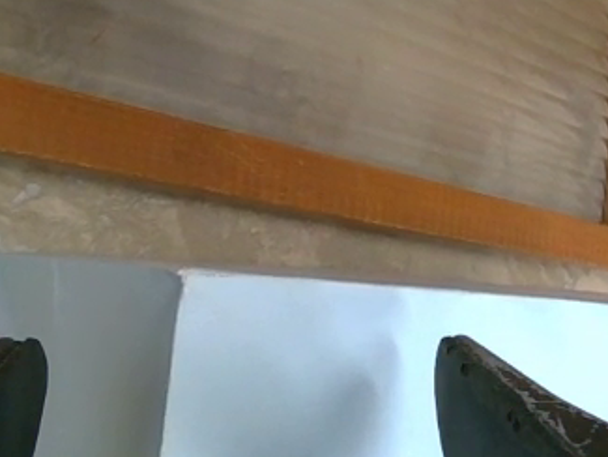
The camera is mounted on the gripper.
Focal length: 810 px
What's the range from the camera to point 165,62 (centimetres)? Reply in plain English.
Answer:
The estimated depth of point 165,62 from the camera is 25.8 centimeters.
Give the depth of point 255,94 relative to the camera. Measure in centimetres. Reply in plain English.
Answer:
Point 255,94 lies at roughly 28.0 centimeters from the camera.
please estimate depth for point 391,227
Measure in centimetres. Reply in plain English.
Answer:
Point 391,227 is at a depth of 29.7 centimeters.
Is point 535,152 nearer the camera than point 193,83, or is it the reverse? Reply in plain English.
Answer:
Point 535,152 and point 193,83 differ in depth, and the closer of them is point 193,83.
